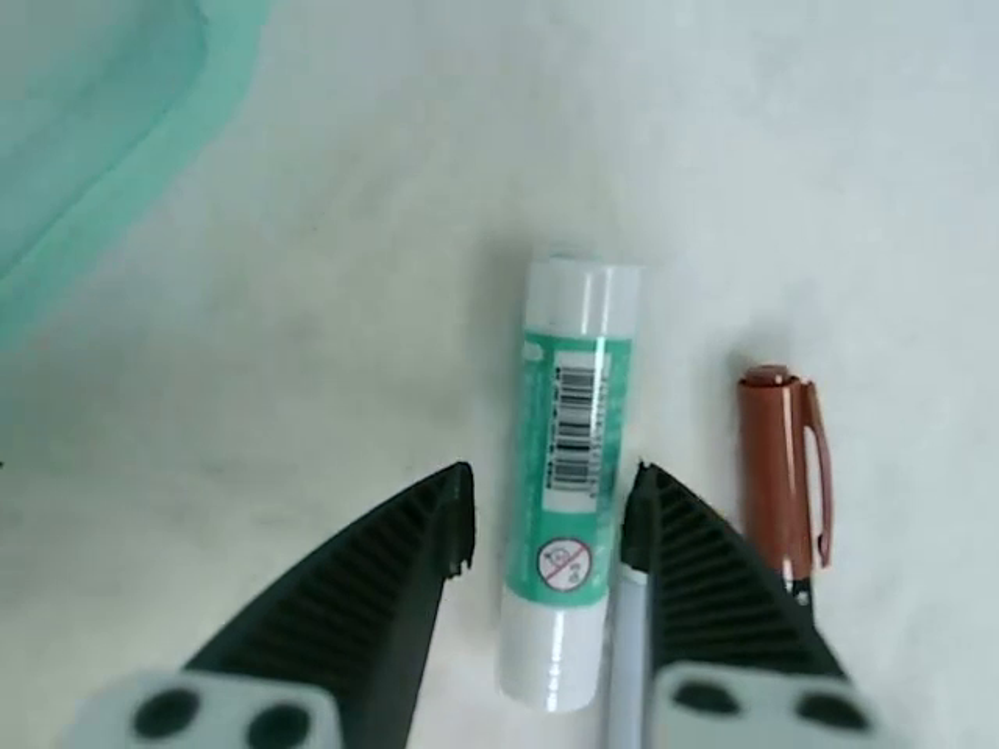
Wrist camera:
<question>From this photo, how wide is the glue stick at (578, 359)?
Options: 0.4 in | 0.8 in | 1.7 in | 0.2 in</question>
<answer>0.8 in</answer>
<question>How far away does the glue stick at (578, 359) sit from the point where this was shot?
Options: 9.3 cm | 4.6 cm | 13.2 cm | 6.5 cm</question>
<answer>13.2 cm</answer>
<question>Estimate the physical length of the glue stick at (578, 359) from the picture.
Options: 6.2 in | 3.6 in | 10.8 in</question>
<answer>3.6 in</answer>
